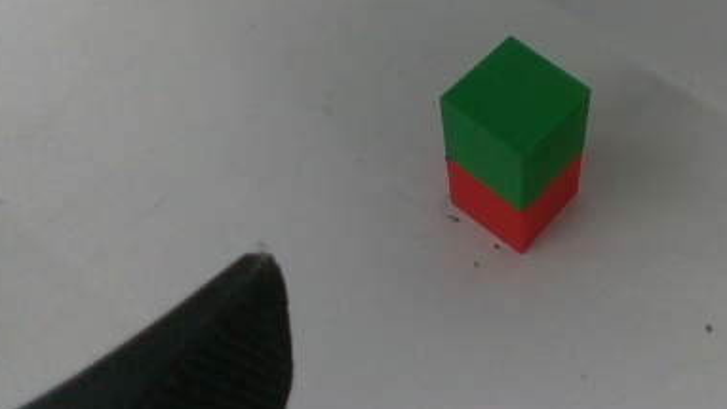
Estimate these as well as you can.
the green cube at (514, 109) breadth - 6.6 centimeters
